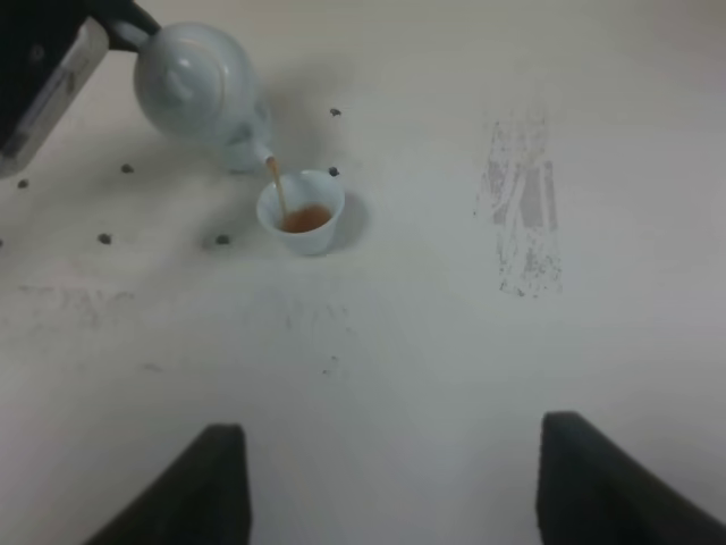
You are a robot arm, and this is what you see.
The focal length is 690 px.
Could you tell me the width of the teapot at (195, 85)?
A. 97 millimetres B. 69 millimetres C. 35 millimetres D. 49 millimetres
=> B
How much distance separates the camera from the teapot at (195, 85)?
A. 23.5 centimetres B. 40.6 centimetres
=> B
